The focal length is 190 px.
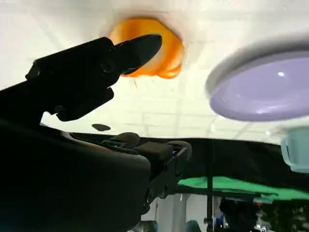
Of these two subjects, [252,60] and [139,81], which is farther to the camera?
[139,81]

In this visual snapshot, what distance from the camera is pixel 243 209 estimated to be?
9.822 feet

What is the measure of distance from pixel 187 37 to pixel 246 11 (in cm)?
6.4

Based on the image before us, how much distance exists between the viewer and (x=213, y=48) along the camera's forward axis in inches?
9.26

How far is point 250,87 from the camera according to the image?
0.30m

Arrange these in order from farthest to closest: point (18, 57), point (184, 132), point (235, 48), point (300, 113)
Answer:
point (184, 132)
point (300, 113)
point (18, 57)
point (235, 48)

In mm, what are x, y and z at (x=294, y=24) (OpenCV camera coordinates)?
(147, -98, 196)

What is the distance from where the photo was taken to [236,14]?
0.19 metres

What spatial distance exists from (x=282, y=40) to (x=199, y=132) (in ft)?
1.12

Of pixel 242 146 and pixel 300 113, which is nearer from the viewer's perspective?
pixel 300 113

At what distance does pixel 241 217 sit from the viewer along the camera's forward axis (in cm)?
298.3

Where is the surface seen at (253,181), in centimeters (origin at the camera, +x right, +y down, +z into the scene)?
(43.8, 28.4, 83.1)

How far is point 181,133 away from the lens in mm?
554

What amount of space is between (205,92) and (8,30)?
0.959 ft

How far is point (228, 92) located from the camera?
1.033 ft

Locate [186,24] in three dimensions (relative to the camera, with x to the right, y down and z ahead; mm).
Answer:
(34, -102, 205)

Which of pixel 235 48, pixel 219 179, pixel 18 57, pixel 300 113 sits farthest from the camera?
pixel 219 179

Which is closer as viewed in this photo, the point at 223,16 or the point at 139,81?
the point at 223,16

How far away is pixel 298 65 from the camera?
0.24 meters

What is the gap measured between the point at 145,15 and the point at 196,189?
3.287 ft

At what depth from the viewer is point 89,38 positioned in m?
0.23

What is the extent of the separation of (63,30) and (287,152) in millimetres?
521

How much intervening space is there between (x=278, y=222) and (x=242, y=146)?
8.883ft
